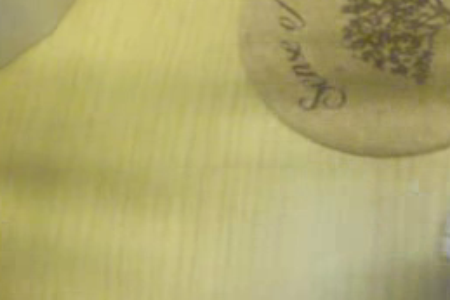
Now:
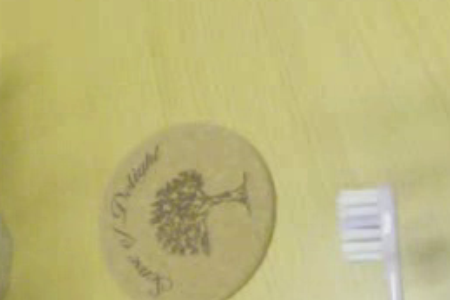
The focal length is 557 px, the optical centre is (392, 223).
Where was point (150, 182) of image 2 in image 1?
out of view
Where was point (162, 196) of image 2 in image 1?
out of view
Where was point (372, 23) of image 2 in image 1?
out of view
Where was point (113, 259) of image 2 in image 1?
[254, 39]
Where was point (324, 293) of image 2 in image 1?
out of view
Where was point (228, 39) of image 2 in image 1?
out of view
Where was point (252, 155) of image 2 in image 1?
out of view
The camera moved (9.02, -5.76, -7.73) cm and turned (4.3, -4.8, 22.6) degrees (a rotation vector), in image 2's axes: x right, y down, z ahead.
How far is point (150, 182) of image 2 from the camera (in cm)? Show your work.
Same point in image 1: out of view, so can't triangulate
Estimated depth: about 26.7 cm
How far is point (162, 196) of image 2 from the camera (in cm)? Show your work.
Same point in image 1: out of view, so can't triangulate
Estimated depth: about 26.3 cm
